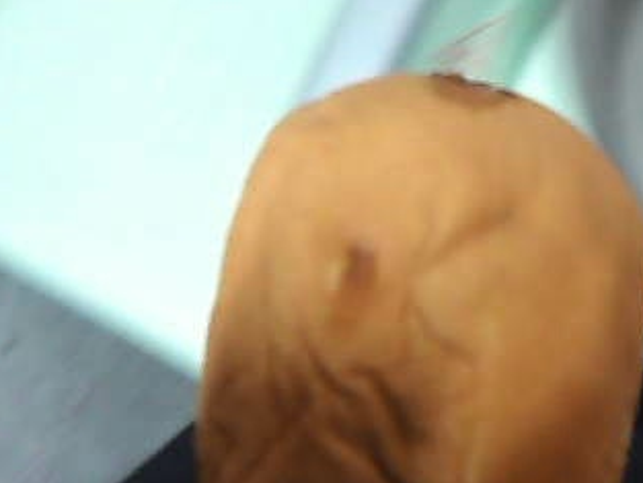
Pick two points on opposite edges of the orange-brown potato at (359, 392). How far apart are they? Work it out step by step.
True size ≈ 4.0 cm
Edge pixels: (204, 371), (629, 429)
Size in pixels = sqrt((629 - 204)^2 + (429 - 371)^2) = 429 px
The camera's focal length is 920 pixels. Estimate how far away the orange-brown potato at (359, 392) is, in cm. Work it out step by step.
Distance from the camera = focal length * true size / size in pixels = 920 * 4.0 / 429 = 8.6 cm
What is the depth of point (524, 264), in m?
0.080
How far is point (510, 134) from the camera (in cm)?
8.7
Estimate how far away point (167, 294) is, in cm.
28.7
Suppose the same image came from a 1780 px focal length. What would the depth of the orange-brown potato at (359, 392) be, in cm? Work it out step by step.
Distance from the camera = focal length * true size / size in pixels = 1780 * 4.0 / 429 = 16.6 cm
